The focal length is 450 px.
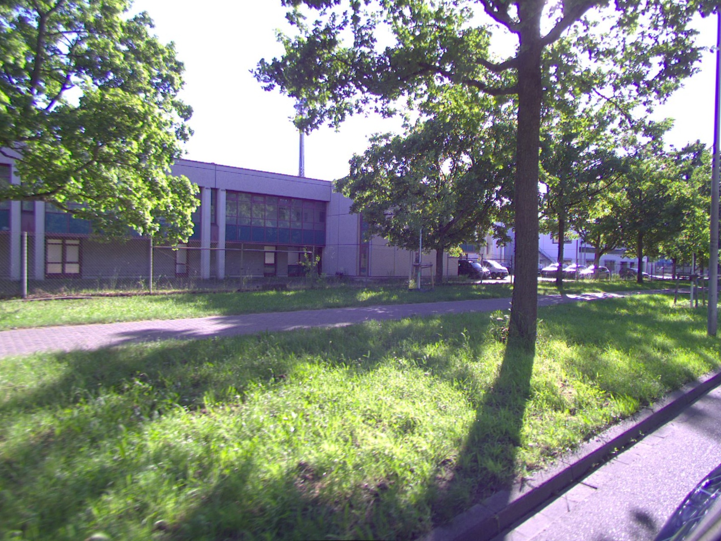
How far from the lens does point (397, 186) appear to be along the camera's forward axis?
2303cm

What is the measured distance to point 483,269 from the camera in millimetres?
25016

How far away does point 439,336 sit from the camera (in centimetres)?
765

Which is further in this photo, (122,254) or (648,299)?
(122,254)

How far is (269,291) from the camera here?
1467 cm

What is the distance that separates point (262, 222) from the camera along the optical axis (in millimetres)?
37487

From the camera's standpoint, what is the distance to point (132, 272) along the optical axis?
3088 centimetres

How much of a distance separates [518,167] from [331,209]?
30560 mm

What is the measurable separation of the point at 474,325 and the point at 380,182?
17.5 meters

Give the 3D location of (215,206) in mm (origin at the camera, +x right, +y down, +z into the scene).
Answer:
(-10504, -4450, 32052)

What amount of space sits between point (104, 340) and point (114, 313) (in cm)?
249

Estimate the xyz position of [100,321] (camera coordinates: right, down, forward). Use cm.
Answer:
(-483, 90, 819)

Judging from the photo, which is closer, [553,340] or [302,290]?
[553,340]

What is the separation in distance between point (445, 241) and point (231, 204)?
757 inches

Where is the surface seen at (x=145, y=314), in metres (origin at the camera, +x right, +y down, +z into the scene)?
(-4.30, 0.85, 8.85)

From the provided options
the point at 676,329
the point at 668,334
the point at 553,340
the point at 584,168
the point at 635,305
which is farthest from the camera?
the point at 584,168

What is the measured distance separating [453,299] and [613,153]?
11.9 meters

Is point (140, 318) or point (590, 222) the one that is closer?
point (140, 318)

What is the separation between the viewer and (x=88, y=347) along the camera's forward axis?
19.0 feet

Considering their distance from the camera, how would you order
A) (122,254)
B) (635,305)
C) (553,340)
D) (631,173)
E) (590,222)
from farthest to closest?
1. (590,222)
2. (122,254)
3. (631,173)
4. (635,305)
5. (553,340)

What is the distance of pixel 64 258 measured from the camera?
93.4 ft

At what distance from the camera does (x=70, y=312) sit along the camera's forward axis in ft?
29.1

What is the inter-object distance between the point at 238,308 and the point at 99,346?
4441 millimetres
